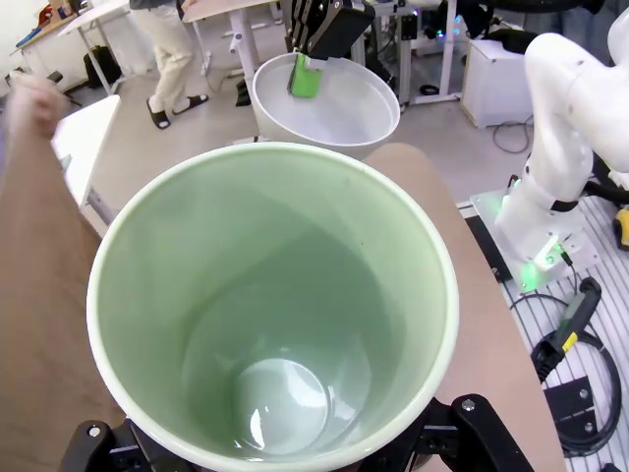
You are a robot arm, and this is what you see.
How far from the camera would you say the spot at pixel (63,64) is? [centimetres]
Around 260.2 cm.

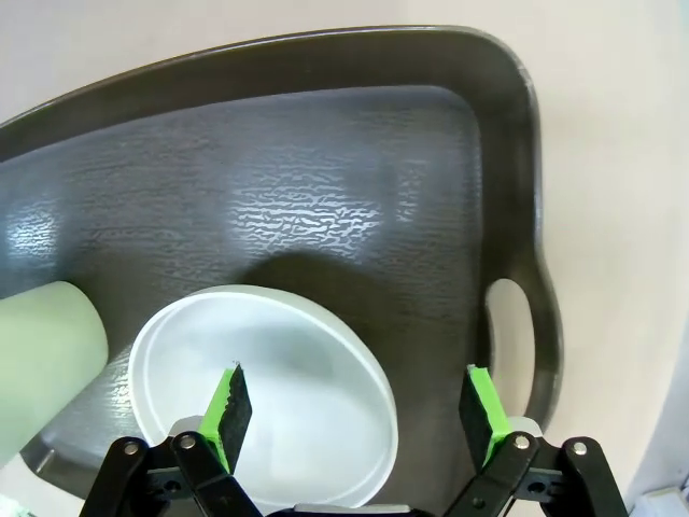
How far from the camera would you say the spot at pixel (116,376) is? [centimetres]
Around 20.9 cm.

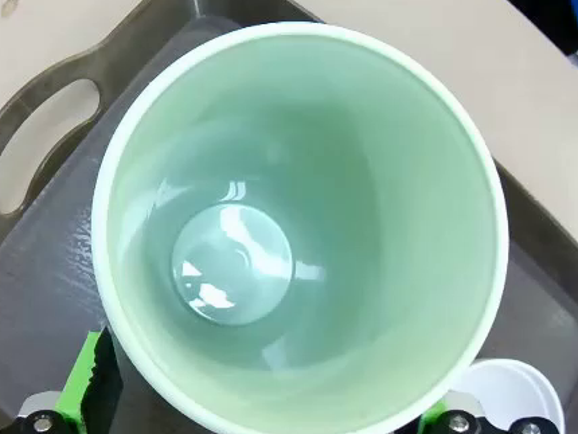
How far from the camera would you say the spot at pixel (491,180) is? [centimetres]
Around 10.8 cm.

